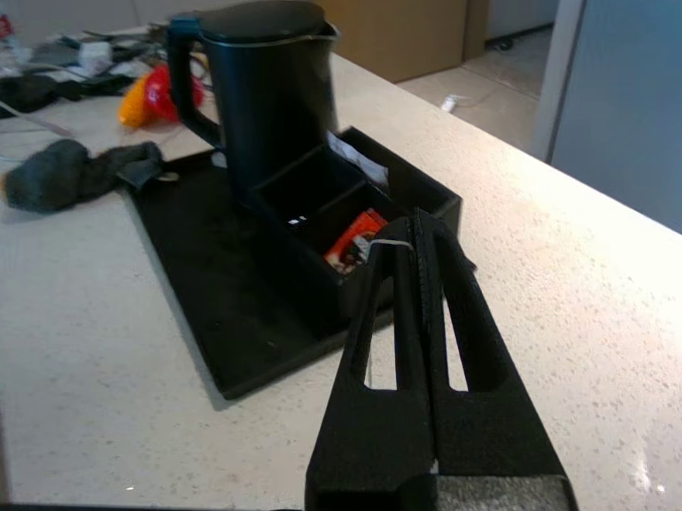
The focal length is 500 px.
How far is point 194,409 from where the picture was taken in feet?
1.24

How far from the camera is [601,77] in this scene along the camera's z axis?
142.4 centimetres

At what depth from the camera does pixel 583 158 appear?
5.133 ft

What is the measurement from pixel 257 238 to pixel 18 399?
241mm

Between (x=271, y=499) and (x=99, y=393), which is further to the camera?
(x=99, y=393)

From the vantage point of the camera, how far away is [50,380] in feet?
1.34

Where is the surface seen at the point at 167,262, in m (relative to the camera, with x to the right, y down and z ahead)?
(-0.171, 0.007, 0.503)

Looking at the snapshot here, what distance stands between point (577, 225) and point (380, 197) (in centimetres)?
21.8

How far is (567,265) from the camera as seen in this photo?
45.3 cm

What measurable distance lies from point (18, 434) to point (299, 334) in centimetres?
21.3

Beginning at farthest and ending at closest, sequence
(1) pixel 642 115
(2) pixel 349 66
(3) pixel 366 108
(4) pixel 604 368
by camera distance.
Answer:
(1) pixel 642 115
(2) pixel 349 66
(3) pixel 366 108
(4) pixel 604 368

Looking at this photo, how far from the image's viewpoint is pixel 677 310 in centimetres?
40.0

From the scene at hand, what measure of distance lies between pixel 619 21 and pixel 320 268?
1.40 metres

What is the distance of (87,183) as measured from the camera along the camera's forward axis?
0.59m

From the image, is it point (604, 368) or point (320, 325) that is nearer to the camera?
point (604, 368)

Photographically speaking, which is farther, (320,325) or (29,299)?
(29,299)

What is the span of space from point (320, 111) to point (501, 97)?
7.019ft

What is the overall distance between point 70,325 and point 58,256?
0.361 feet

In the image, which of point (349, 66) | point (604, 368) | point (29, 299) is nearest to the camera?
point (604, 368)

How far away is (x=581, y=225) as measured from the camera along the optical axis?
493 millimetres

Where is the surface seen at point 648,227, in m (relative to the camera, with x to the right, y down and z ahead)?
(0.313, -0.029, 0.486)

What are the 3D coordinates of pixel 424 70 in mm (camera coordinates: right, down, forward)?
(450, -1004, 2663)

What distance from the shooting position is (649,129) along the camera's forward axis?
1.35 metres
